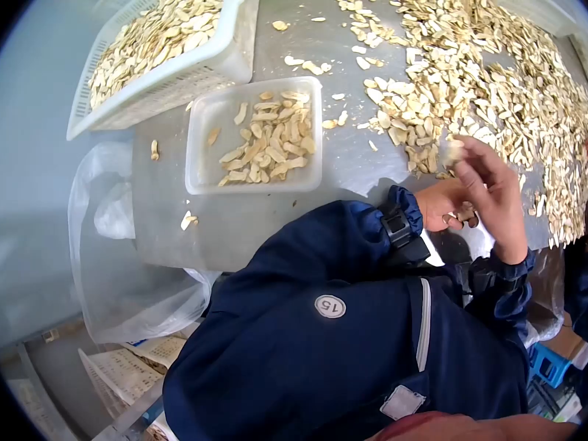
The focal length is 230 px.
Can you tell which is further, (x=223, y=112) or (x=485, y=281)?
(x=223, y=112)

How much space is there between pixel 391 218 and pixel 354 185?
0.09 m

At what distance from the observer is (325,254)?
30.1 cm

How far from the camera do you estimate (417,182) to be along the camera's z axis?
1.107ft

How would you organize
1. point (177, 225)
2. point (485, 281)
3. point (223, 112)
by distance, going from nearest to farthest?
point (485, 281) < point (223, 112) < point (177, 225)

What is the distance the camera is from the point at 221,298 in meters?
0.23

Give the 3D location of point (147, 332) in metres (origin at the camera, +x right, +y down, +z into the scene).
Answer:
(-0.449, 0.340, 0.518)

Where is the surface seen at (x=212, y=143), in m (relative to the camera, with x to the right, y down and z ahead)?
(-0.160, -0.148, 0.401)

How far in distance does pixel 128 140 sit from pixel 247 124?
0.37m

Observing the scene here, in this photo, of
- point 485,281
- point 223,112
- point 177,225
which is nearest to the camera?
point 485,281

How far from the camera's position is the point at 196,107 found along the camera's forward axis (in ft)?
1.28

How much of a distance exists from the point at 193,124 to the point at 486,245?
0.62 m

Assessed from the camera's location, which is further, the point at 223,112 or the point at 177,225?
the point at 177,225

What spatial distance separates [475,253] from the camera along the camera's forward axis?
1.045ft

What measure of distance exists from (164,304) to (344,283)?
66.8cm

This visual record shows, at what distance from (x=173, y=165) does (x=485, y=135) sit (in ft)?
2.11

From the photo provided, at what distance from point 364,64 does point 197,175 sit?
388 millimetres

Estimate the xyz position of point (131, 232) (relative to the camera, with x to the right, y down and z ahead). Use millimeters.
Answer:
(-432, 35, 488)

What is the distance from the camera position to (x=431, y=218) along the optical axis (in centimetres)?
29.3

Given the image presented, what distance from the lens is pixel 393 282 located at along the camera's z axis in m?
0.25

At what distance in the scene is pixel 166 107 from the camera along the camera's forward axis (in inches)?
16.17

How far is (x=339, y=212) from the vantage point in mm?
329
